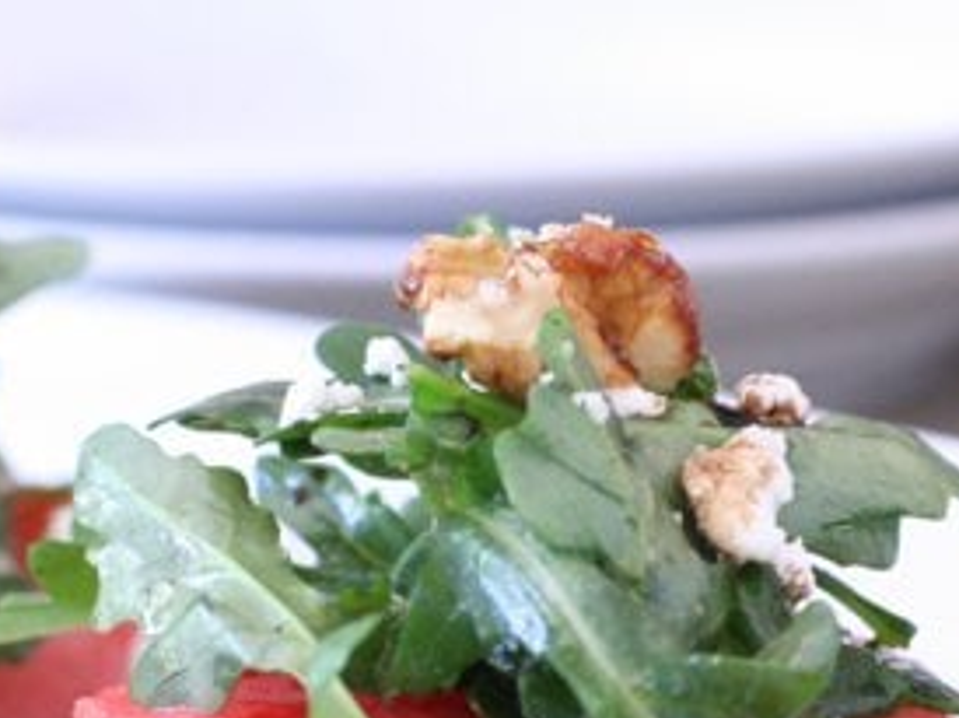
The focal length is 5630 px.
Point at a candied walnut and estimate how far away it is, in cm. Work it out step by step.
Position in the image: (540, 281)
Edge pixels: (397, 288), (694, 316)
Span in pixels = √((694 − 397)² + (316 − 288)²) = 298 px
Real span ≈ 2.6 cm
Depth = focal length × real span ÷ span in pixels = 5630 × 2.6 ÷ 298 = 49.1 cm
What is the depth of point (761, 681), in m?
0.472
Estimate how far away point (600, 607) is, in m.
0.473
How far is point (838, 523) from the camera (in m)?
0.494
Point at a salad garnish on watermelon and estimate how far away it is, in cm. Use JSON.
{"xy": [512, 548], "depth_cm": 47.6}
